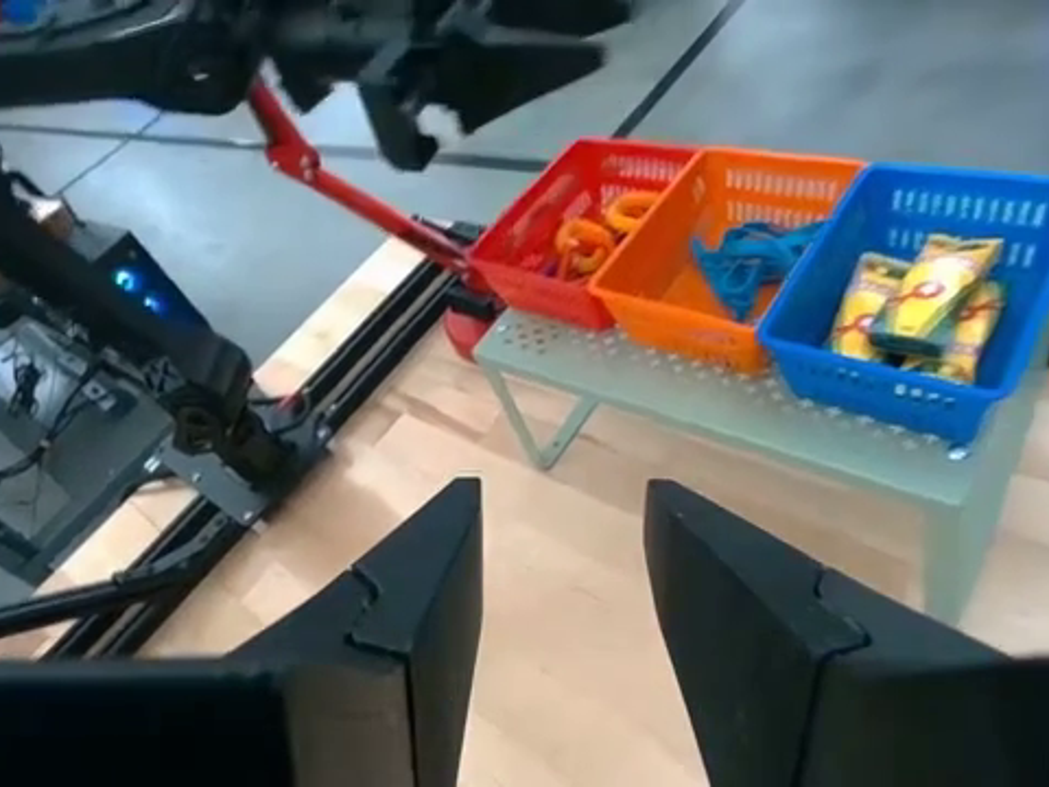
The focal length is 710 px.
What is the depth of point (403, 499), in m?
0.664
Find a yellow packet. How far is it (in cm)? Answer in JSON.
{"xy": [875, 280], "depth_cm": 40.3}
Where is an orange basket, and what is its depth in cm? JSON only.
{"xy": [739, 186], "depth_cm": 49.3}
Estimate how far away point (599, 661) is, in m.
0.498
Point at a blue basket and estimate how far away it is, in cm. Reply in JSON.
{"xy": [905, 200], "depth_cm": 41.8}
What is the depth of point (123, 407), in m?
2.126
